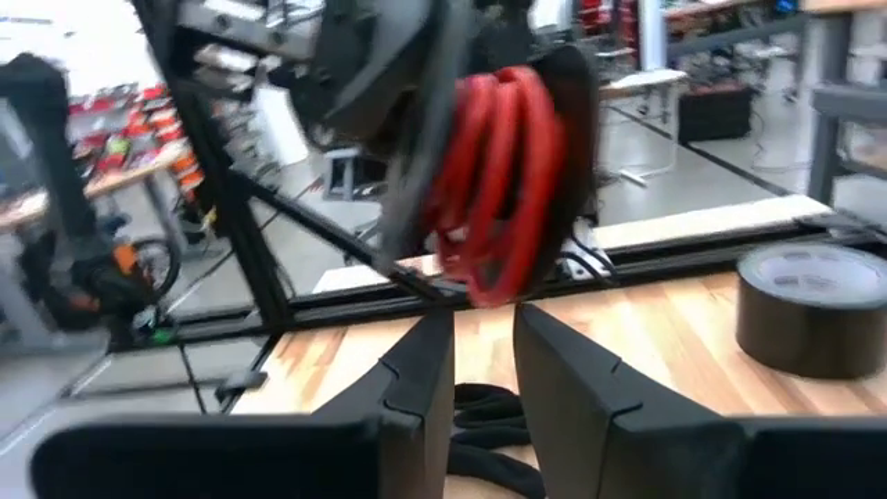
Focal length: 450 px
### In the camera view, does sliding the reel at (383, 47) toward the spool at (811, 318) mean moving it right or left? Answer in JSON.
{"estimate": "right"}

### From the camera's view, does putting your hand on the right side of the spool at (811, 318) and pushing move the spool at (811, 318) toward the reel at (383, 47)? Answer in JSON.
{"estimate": "yes"}

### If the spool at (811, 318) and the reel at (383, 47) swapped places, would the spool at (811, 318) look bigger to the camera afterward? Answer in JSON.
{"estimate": "yes"}

